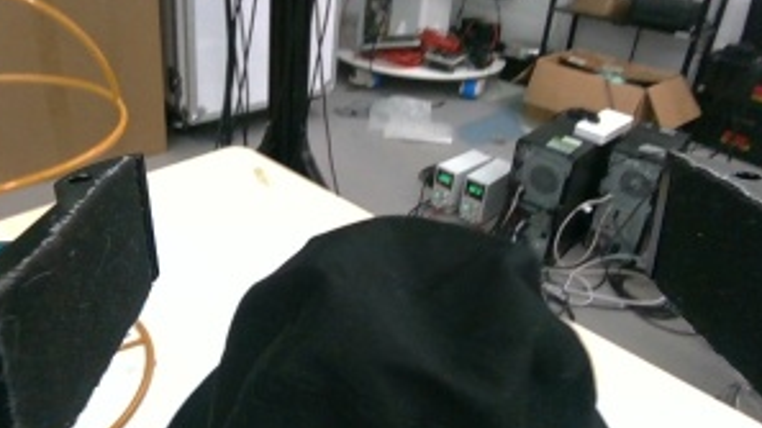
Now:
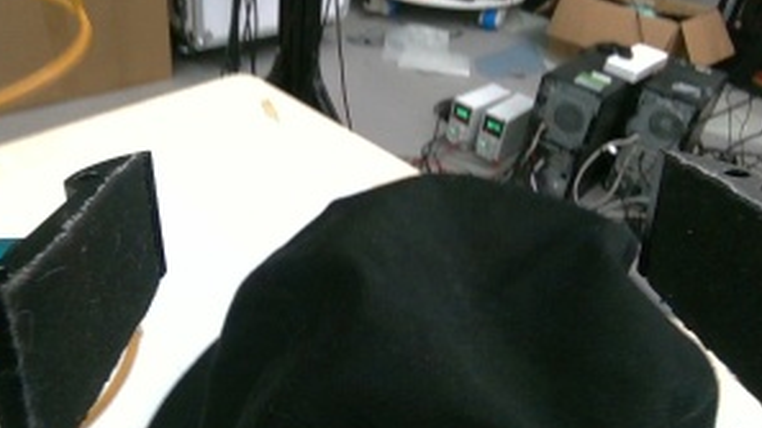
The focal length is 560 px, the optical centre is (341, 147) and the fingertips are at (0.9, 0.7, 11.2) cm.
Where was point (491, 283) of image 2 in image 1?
[424, 289]
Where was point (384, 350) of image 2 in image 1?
[341, 323]
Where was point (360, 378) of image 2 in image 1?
[325, 341]
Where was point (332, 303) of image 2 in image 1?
[307, 300]
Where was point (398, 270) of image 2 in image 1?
[355, 279]
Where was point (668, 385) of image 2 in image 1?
[532, 344]
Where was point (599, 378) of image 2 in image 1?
[488, 342]
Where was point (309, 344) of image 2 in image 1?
[290, 326]
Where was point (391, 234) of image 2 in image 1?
[352, 256]
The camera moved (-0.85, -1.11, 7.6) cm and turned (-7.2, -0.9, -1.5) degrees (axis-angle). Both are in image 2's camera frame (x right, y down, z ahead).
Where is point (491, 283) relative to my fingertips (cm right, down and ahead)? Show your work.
In image 1: (424, 289)
Lens distortion: small
Corrected for the turn = (424, 289) rotated by (7.2, 0.9, 1.5) degrees = (428, 218)
Parallax in y = 218 - 283 = -65 px
Pixels from centre = 218 - 147 = 71 px
Depth = (focal length × move down - pixels from centre × move ahead) / parallax = (560 × (-1.11) - 71 × 7.6) / (-65) = (-621.6 - 539.6) / (-65) = -1161.2 / (-65) = 17.9 cm
Right of the camera = (x - centre x) × depth / focal length = (491 - 341) × 17.9 / 560 = 4.8 cm
Down from the camera = (y - centre y) × depth / focal length = (283 - 147) × 17.9 / 560 = 4.3 cm
From the fingertips = (right, down, depth) - fingertips = (4.8, 4.3, 17.9) - (0.9, 0.7, 11.2) = (3.9, 3.6, 6.7) cm
Would the fingertips close on that exact spot? no
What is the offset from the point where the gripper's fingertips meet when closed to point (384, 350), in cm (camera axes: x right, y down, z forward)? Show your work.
In image 1: (341, 323)
Lens distortion: small
Corrected for the turn = (341, 323) rotated by (7.2, 0.9, 1.5) degrees = (346, 248)
Parallax in y = 248 - 350 = -102 px
Pixels from centre = 248 - 147 = 101 px
Depth = (focal length × move down - pixels from centre × move ahead) / parallax = (560 × (-1.11) - 101 × 7.6) / (-102) = (-621.6 - 767.6) / (-102) = -1389.2 / (-102) = 13.6 cm
Right of the camera = (x - centre x) × depth / focal length = (384 - 341) × 13.6 / 560 = 1.0 cm
Down from the camera = (y - centre y) × depth / focal length = (350 - 147) × 13.6 / 560 = 4.9 cm
From the fingertips = (right, down, depth) - fingertips = (1.0, 4.9, 13.6) - (0.9, 0.7, 11.2) = (0.1, 4.2, 2.4) cm
Would the fingertips close on that exact spot? no
